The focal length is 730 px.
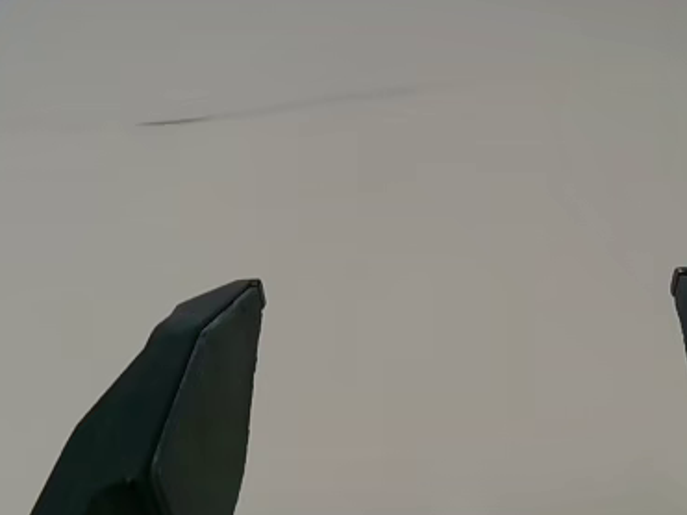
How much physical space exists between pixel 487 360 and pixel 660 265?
98 millimetres

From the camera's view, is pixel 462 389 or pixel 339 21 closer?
pixel 462 389

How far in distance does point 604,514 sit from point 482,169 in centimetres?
21.4

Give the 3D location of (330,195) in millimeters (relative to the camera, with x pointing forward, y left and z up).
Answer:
(402, 6, 33)

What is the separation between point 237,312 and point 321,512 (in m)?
0.159

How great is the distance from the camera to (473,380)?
0.289 m

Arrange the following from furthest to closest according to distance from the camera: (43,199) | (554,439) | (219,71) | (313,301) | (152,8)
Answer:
1. (152,8)
2. (219,71)
3. (43,199)
4. (313,301)
5. (554,439)

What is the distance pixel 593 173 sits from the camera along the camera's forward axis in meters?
0.386

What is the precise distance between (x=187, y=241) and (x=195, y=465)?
29.9 centimetres

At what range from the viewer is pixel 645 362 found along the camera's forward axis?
0.284 metres

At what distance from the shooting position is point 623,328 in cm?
29.8

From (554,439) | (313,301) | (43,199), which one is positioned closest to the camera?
(554,439)

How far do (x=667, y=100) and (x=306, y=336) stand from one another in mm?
276

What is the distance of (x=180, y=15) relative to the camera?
637mm

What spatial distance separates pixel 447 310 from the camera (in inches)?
12.66

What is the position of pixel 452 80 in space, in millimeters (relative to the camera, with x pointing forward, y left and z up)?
(488, -74, 118)

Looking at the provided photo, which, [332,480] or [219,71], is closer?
[332,480]

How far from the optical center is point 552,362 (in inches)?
11.44

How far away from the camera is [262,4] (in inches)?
25.01

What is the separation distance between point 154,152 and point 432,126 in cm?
17.0

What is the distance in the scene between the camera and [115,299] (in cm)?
35.7

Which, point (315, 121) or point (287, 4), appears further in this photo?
point (287, 4)

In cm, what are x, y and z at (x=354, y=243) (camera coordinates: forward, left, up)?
(36.6, -0.6, 0.7)
